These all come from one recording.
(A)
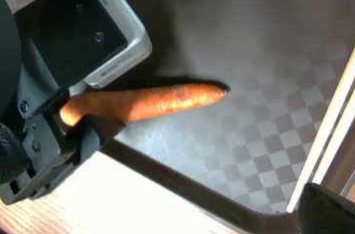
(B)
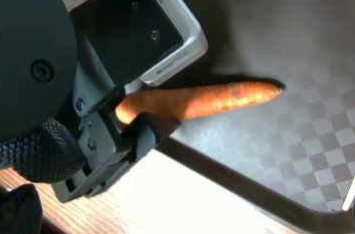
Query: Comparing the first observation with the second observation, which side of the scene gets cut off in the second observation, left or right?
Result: right
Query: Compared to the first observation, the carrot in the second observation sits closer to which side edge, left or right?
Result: right
